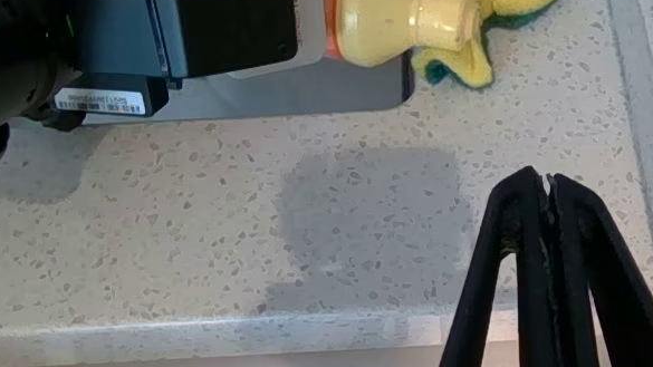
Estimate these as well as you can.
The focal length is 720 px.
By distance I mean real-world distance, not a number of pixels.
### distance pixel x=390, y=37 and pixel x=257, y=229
approximately 10.0 centimeters

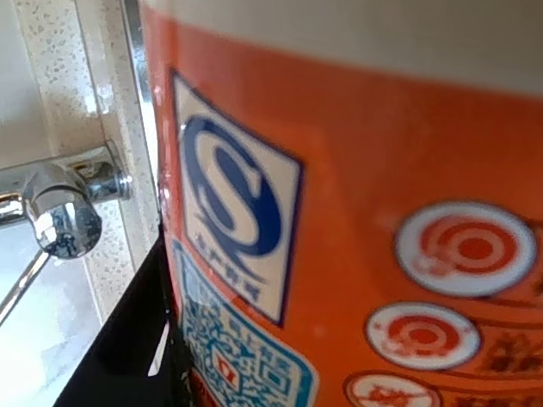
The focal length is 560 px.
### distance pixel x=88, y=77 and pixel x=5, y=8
approximately 7.7 centimeters

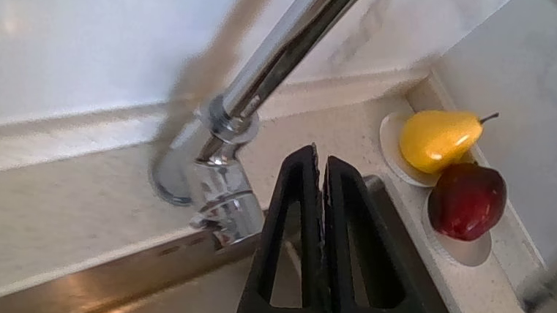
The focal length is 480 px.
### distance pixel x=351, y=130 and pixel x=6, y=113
approximately 38.8 centimeters

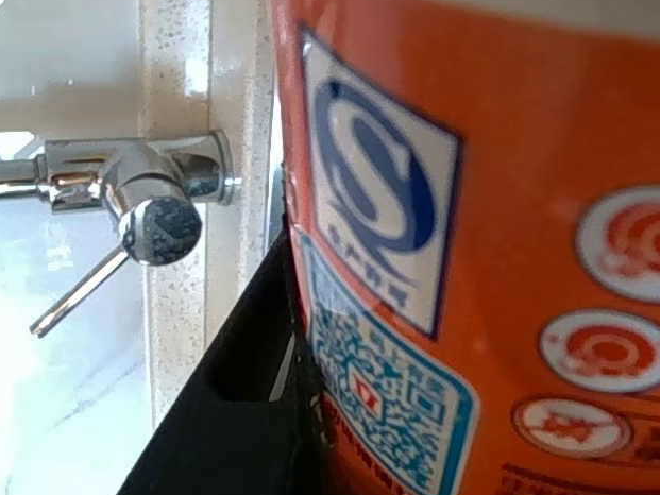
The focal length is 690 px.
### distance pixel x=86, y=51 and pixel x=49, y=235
approximately 13.9 centimeters

